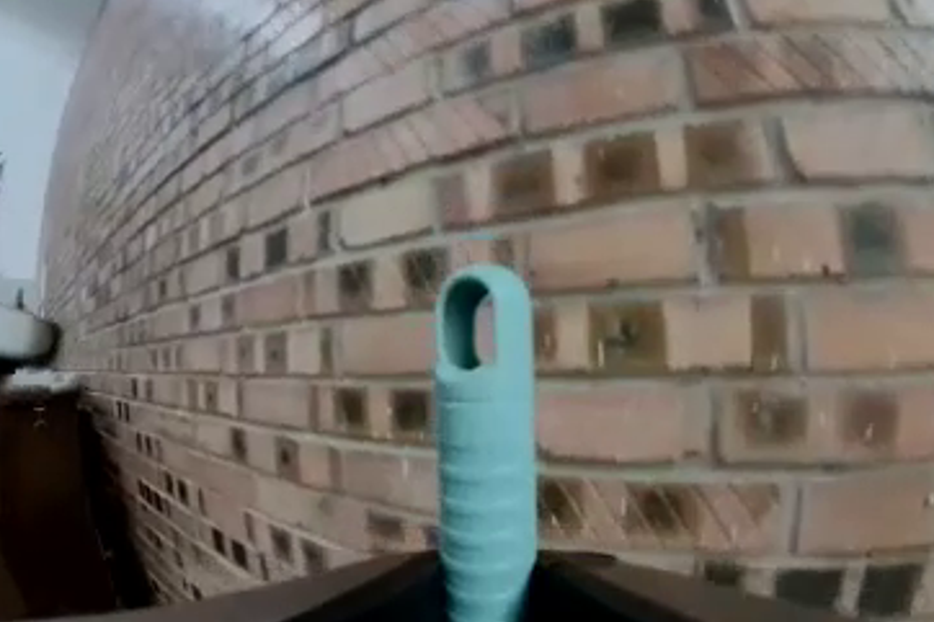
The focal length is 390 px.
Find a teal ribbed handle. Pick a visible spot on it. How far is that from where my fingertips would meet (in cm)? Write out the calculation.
Where the fingertips would meet: pixel (468, 544), depth ≈ 10.7 cm
Teal ribbed handle: pixel (483, 403), depth ≈ 8.9 cm
Forward = object depth - fingertip depth = 8.9 - 10.7 = -1.8 cm
Right of the fingertips ≈ 0.5 cm
Down from the fingertips ≈ -4.3 cm
Straight-line distance = √(forward² + right² + down²) = √((-1.8)² + 0.5² + (-4.3)²) = 4.7 cm
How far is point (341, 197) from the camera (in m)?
0.350
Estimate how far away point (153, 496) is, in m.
0.669
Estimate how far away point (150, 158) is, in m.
0.624
